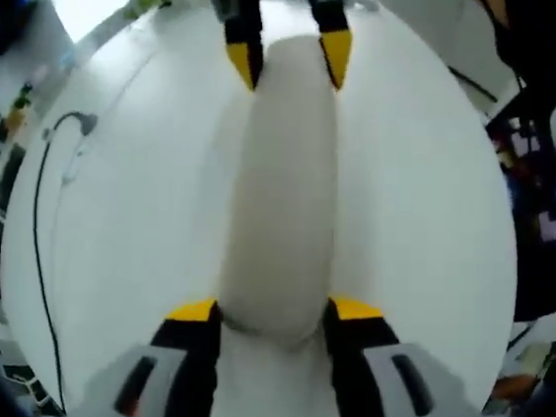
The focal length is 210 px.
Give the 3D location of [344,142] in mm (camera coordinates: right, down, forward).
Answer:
(55, -54, 158)

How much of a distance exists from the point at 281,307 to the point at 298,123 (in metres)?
0.102

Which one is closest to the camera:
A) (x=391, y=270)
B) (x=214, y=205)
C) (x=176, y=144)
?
(x=391, y=270)

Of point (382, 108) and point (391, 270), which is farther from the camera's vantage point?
point (382, 108)

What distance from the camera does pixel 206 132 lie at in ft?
0.555

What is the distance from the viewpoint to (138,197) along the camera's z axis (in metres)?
0.152

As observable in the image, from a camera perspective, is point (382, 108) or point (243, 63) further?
point (382, 108)

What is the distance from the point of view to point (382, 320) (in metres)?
0.073

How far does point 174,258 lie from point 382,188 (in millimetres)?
163

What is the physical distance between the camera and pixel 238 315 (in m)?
0.094

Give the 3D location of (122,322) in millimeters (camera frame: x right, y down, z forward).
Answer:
(-129, 95, 116)

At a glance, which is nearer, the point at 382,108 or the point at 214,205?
the point at 214,205

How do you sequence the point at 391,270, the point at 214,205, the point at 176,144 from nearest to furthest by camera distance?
the point at 391,270
the point at 214,205
the point at 176,144

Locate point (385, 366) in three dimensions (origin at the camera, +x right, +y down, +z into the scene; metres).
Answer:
(0.036, 0.052, 0.046)

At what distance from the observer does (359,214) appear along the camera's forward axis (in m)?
0.138

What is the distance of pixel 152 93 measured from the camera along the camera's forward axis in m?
0.204

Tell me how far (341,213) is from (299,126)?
0.065 meters

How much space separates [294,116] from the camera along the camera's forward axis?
0.118m

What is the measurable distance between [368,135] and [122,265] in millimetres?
238

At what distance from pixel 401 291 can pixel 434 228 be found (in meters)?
0.058

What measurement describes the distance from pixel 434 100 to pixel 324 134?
20.7 cm

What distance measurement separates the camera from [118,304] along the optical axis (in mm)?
121

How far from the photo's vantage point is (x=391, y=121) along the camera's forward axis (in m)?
0.165
